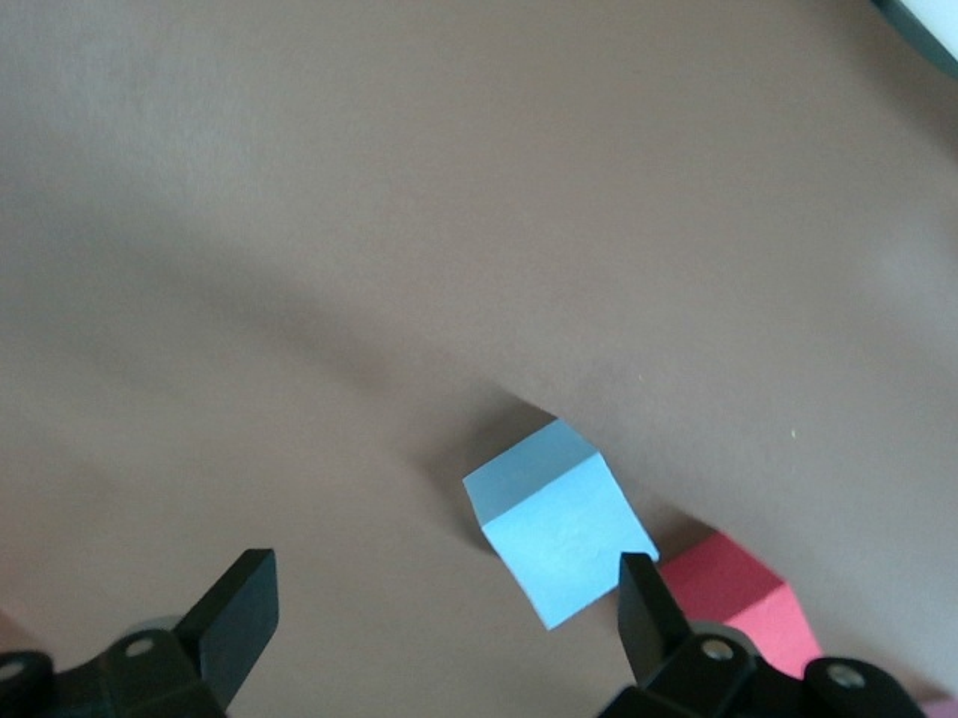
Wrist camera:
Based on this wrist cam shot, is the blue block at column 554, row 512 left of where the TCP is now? Nope.
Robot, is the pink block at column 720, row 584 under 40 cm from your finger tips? Yep.
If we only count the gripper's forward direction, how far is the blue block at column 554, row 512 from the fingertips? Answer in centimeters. About 8.3 cm.
